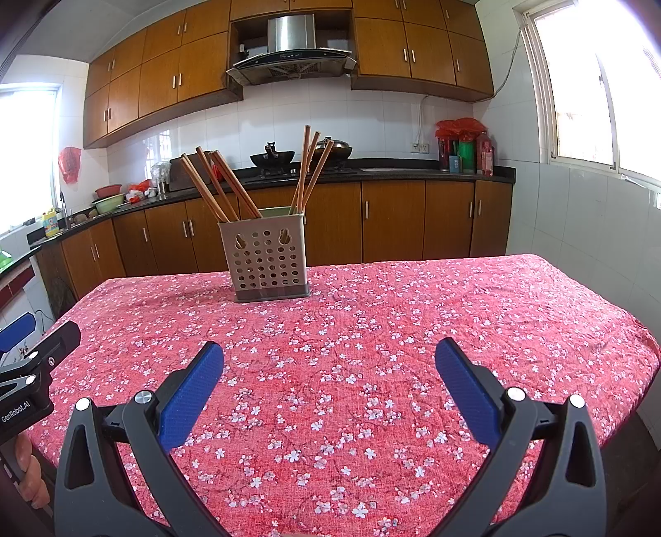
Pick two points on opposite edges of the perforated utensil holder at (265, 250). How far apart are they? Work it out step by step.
Real size ≈ 12.8 cm
Opposite edges: (226, 258), (304, 251)
Apparent size = √((304 − 226)² + (258 − 251)²) = 78 px
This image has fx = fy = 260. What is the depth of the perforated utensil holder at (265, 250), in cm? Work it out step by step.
Depth = focal length × real size ÷ apparent size = 260 × 12.8 ÷ 78 = 42.7 cm
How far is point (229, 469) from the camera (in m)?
0.153
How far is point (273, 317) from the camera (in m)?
0.374
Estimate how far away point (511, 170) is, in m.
1.436
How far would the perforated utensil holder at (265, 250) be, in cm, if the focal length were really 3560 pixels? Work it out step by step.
Depth = focal length × real size ÷ apparent size = 3560 × 12.8 ÷ 78 = 584.2 cm
